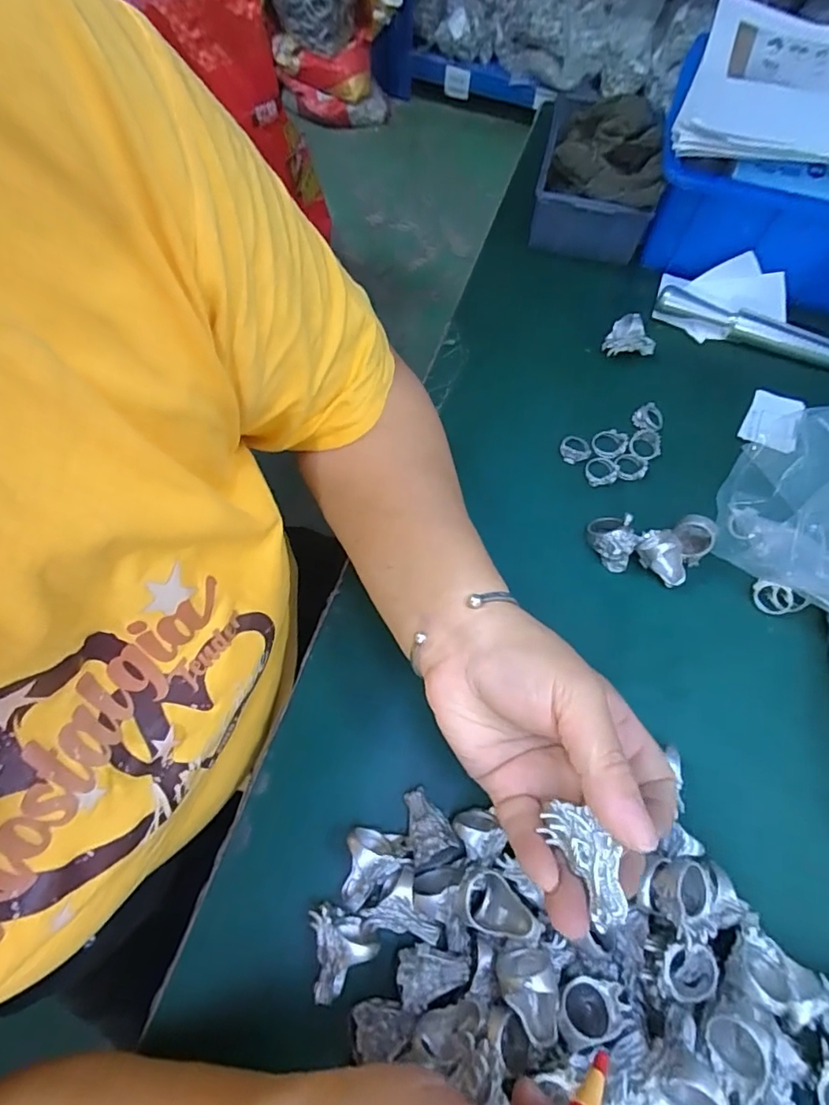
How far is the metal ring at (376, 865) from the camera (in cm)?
27.7
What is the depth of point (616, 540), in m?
0.342
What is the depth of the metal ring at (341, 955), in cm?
26.4
